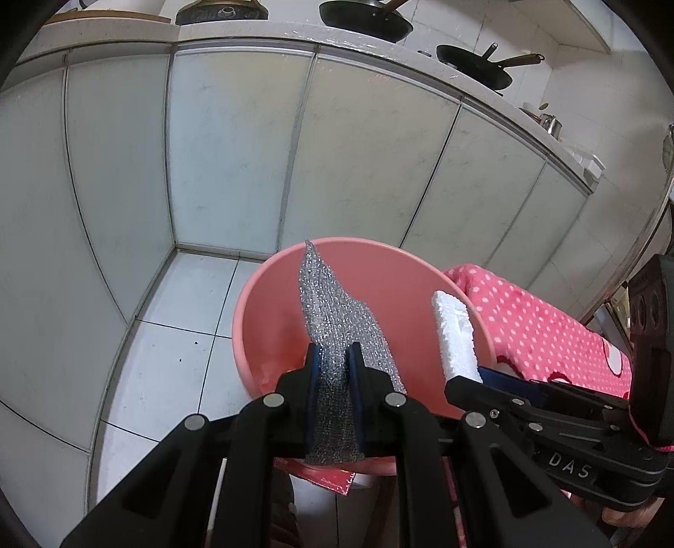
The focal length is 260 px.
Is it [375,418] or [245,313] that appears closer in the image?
[375,418]

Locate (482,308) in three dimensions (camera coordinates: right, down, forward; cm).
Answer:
(15.7, 2.4, 24.6)

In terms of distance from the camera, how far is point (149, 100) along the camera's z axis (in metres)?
0.376

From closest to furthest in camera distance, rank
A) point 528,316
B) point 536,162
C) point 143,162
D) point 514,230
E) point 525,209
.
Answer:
point 528,316, point 143,162, point 536,162, point 525,209, point 514,230

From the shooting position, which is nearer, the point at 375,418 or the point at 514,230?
the point at 375,418

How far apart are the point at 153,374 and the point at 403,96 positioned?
95.2 centimetres

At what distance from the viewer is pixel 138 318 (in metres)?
0.613

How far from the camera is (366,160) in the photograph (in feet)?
2.098

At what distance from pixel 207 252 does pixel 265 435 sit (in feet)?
2.937

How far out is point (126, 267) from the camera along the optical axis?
0.501 meters

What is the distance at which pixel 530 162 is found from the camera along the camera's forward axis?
1.972 feet

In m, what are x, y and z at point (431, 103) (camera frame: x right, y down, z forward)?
(0.247, -0.471, 0.514)

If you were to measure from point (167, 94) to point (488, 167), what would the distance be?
0.941m

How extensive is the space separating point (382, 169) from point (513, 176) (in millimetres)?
451

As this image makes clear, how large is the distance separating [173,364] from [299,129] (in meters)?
0.689

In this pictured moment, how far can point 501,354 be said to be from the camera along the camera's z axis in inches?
7.87

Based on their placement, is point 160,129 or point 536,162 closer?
point 160,129

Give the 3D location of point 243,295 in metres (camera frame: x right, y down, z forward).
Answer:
(-0.068, 0.007, 0.185)

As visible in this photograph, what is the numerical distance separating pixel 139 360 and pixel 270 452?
0.713 metres

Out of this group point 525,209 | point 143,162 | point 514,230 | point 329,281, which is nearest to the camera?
point 329,281

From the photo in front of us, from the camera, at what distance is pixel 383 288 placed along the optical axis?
29.6cm

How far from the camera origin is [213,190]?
26.27 inches

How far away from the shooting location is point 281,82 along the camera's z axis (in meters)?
0.474
